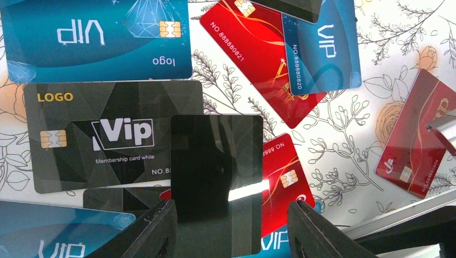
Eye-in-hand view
> If a vertical line through the gripper splits the frame and I delete the piece holding the blue VIP card seen at 78,40, is it the right or left piece that gets deleted?
left
> If this photo were mirrored horizontally, on which side of the blue VIP card seen at 78,40 would the gripper appear, left or right?
left
